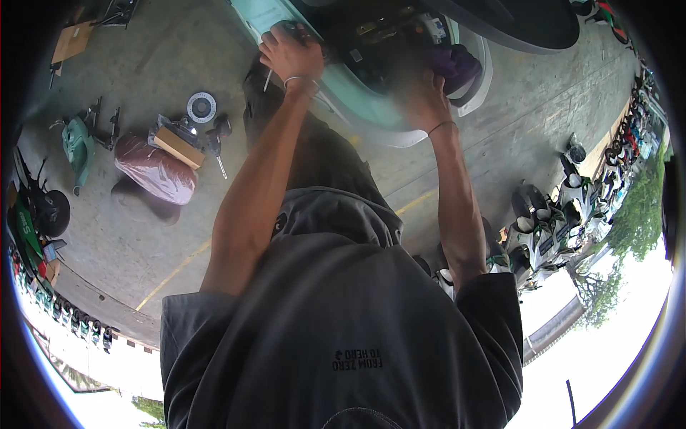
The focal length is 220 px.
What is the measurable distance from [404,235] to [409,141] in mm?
1769

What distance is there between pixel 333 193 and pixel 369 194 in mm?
114

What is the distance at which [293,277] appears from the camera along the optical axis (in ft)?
0.800

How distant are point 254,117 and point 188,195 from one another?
93.5 cm

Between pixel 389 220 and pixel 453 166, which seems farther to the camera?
pixel 389 220

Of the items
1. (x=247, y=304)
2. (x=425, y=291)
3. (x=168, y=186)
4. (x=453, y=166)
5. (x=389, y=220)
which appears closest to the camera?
(x=247, y=304)

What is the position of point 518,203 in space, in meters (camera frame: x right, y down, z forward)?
(2.295, -0.128, 2.218)

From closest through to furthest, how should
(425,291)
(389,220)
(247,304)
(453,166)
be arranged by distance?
(247,304), (425,291), (453,166), (389,220)

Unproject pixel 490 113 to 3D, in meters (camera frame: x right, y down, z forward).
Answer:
(1.171, -0.795, 1.334)

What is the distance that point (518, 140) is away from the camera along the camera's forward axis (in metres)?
1.668

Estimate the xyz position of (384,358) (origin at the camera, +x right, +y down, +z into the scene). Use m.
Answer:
(0.038, 0.137, 0.171)

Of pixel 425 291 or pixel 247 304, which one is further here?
pixel 425 291

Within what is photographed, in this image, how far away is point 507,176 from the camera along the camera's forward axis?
204.4 centimetres

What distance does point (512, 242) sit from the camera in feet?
7.456

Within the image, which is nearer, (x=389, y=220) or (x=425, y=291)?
(x=425, y=291)

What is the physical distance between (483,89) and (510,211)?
9.725ft

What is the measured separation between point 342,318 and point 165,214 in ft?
5.610

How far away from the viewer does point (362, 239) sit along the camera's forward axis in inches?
16.31

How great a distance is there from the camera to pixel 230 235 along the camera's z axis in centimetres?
22.1

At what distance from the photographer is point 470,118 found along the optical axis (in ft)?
4.352

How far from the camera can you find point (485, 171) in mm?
1857

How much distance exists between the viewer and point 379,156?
148.1cm

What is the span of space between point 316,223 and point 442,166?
0.751ft
